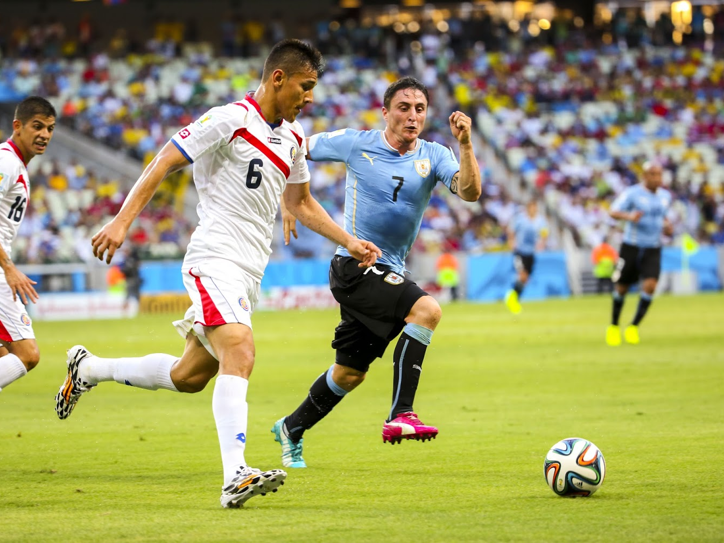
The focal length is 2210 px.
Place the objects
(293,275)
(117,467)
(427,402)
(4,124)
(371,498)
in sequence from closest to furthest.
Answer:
(371,498) → (117,467) → (427,402) → (293,275) → (4,124)

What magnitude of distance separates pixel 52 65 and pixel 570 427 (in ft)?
199

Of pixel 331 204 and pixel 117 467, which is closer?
pixel 117 467

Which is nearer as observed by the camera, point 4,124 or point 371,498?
point 371,498

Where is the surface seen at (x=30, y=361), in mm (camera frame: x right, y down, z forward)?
(-2335, 637, 15557)

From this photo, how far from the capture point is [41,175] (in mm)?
64041

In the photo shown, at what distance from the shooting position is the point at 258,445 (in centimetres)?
1671

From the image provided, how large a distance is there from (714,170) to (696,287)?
37.3 feet

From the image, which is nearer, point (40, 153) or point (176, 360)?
point (176, 360)

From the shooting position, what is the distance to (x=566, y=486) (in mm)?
12191

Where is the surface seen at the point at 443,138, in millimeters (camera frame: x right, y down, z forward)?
(2705, -4414, 73154)

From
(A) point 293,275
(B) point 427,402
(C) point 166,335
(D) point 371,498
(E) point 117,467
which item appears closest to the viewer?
(D) point 371,498

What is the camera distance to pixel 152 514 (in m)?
11.2

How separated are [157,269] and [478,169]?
42.1 m

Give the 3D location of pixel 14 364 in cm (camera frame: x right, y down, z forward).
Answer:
(-239, 64, 1518)

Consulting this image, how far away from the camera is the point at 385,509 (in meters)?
11.4

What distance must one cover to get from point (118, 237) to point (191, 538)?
1822mm

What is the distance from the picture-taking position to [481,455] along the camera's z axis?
50.6 ft

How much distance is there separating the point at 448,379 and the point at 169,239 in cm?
3585

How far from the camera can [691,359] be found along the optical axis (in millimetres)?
29527

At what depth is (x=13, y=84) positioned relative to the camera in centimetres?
7464

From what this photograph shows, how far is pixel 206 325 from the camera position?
11.9 meters

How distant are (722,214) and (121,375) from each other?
61.3m
